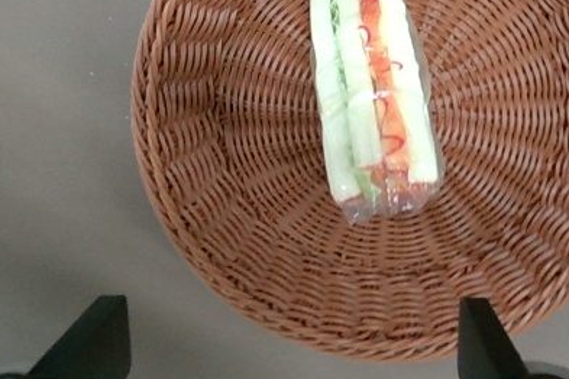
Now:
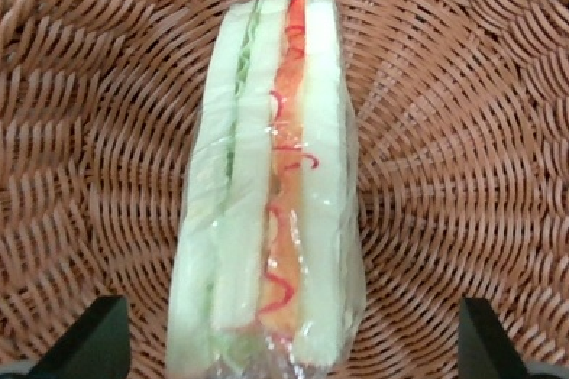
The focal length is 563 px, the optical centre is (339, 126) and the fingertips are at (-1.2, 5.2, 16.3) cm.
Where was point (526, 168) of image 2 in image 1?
[547, 65]
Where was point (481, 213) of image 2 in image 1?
[517, 103]
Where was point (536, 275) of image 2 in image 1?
[566, 146]
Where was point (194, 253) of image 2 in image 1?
[334, 130]
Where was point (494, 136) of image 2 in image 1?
[519, 43]
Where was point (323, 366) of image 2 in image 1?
[430, 183]
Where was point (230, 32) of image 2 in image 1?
out of view
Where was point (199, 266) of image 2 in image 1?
[339, 138]
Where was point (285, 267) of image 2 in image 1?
[395, 128]
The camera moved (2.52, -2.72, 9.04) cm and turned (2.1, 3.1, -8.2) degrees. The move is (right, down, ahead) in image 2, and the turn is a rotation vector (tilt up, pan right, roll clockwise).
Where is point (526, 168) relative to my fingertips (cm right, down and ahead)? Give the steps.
In image 1: (547, 65)
Lens distortion: small
Without the rotation = (547, 65) rotated by (-2.1, -3.1, 8.2) degrees = (518, 114)
Parallax in y = 114 - 168 = -54 px
Pixels from centre = 114 - 126 = -12 px
Depth = (focal length · move down - pixels from centre · move ahead) / parallax = (563 · (-2.72) - (-12) · 9.04) / (-54) = (-1531.36 - (-108.48)) / (-54) = -1422.88 / (-54) = 26.3 cm
Right of the camera = (x - centre x) · depth / focal length = (526 - 339) · 26.3 / 563 = 8.7 cm
Down from the camera = (y - centre y) · depth / focal length = (168 - 126) · 26.3 / 563 = 2.0 cm
Offset = (right, down, depth) - fingertips = (8.7, 2.0, 26.3) - (-1.2, 5.2, 16.3) = (9.9, -3.2, 10.0) cm
Between the fingers? no
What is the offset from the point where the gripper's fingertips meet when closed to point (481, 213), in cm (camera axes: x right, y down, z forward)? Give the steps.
In image 1: (517, 103)
Lens distortion: small
Without the rotation = (517, 103) rotated by (-2.1, -3.1, 8.2) degrees = (484, 147)
Parallax in y = 147 - 213 = -66 px
Pixels from centre = 147 - 126 = 21 px
Depth = (focal length · move down - pixels from centre · move ahead) / parallax = (563 · (-2.72) - 21 · 9.04) / (-66) = (-1531.36 - 189.84) / (-66) = -1721.2 / (-66) = 26.1 cm
Right of the camera = (x - centre x) · depth / focal length = (481 - 339) · 26.1 / 563 = 6.6 cm
Down from the camera = (y - centre y) · depth / focal length = (213 - 126) · 26.1 / 563 = 4.0 cm
Offset = (right, down, depth) - fingertips = (6.6, 4.0, 26.1) - (-1.2, 5.2, 16.3) = (7.8, -1.2, 9.8) cm
Between the fingers? no
